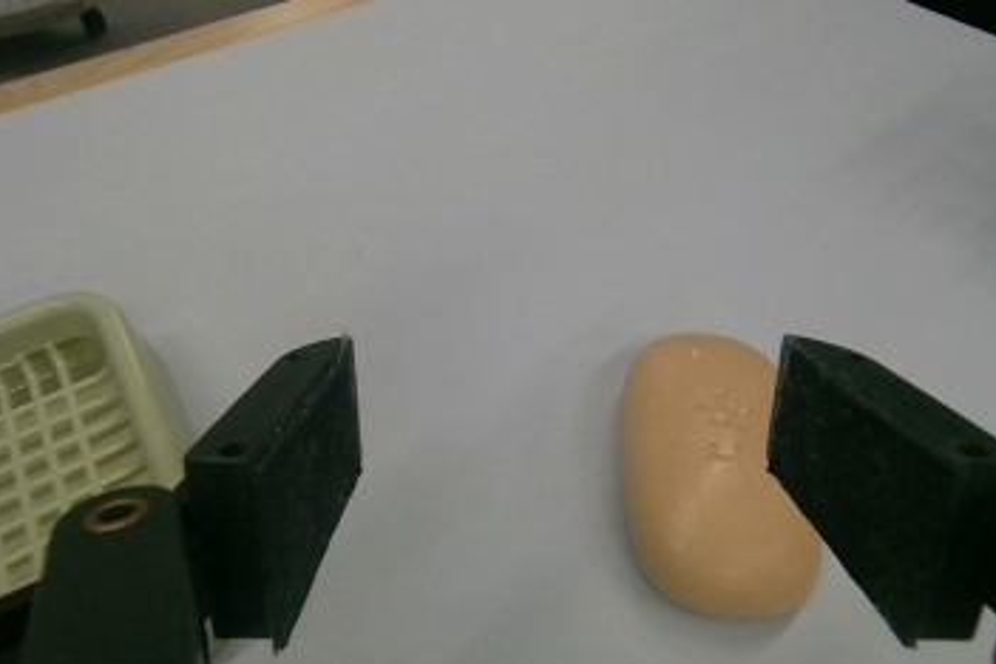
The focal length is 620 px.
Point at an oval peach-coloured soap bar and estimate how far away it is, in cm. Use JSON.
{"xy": [727, 543], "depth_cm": 16.5}
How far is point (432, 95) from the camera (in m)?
0.331
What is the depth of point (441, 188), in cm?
28.4
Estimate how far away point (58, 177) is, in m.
0.285
